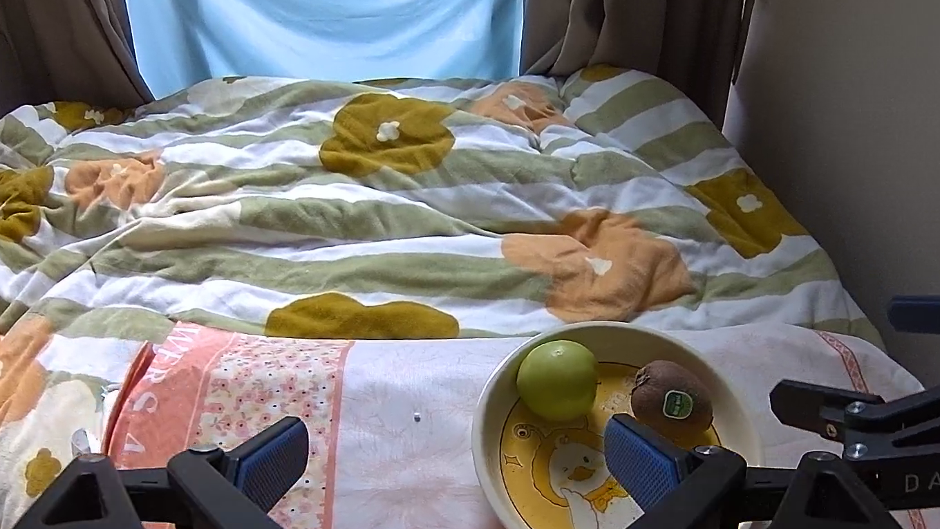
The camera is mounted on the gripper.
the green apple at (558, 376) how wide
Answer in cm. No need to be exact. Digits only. 5
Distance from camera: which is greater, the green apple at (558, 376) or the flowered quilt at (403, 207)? flowered quilt
